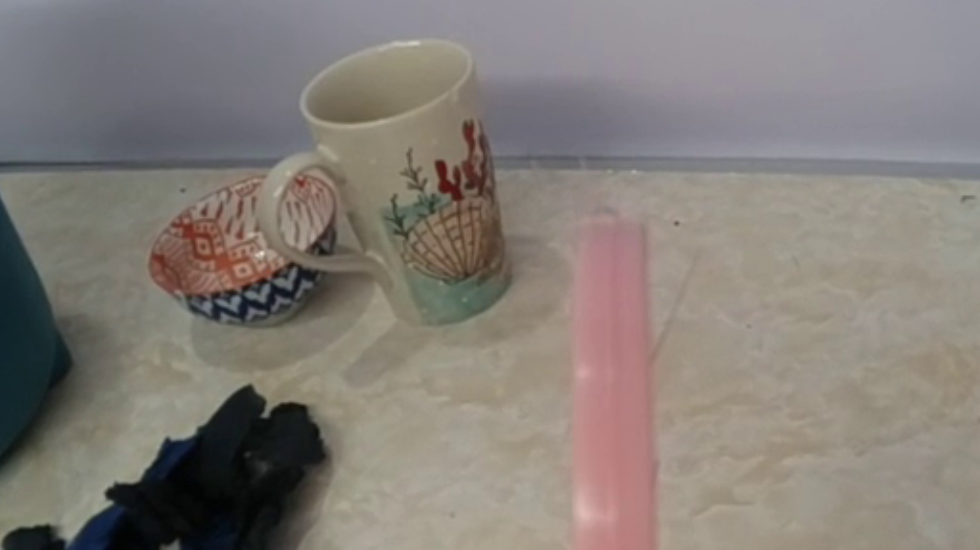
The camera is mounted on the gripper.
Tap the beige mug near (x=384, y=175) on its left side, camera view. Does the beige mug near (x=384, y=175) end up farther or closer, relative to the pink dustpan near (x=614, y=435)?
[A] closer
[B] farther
A
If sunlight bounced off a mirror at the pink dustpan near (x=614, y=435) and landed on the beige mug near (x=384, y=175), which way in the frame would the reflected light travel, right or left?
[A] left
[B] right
A
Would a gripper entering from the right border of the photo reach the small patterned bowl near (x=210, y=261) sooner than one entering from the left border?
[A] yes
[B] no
B
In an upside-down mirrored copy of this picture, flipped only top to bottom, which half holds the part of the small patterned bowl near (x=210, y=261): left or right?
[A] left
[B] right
A
